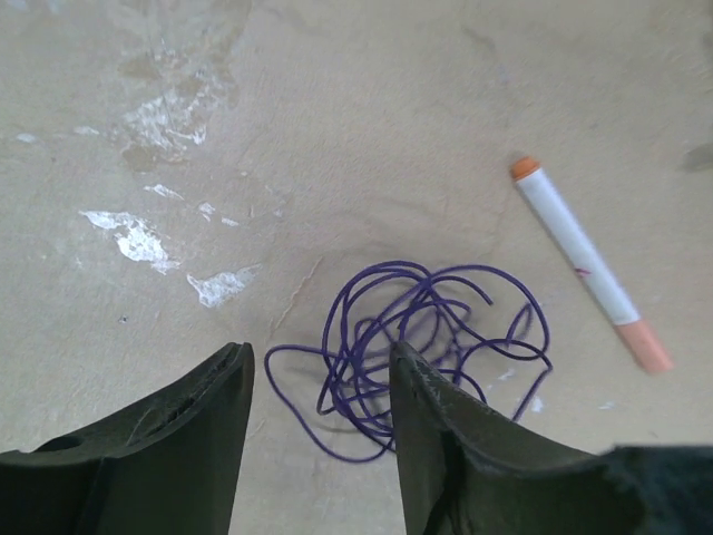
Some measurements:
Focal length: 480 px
Question: how far is the surface at (242,227) from the white pen seen at (583,262) in real life
Reply in plain English.
Answer: They're about 15.6 centimetres apart.

Question: What's the camera's distance to the white pen seen at (583,262)? Reply in plain English.
Answer: It's 22.4 centimetres away.

Question: So how far away from us is the surface at (465,397) in this picture? Reply in plain English.
Answer: 9.9 centimetres, roughly.

Question: Please report the distance between the lens and the surface at (242,227). Reply in plain English.
Answer: That's 20.2 centimetres.

Question: How far does the camera sit from the surface at (545,42)? Reply in plain English.
Answer: It's 23.0 centimetres away.

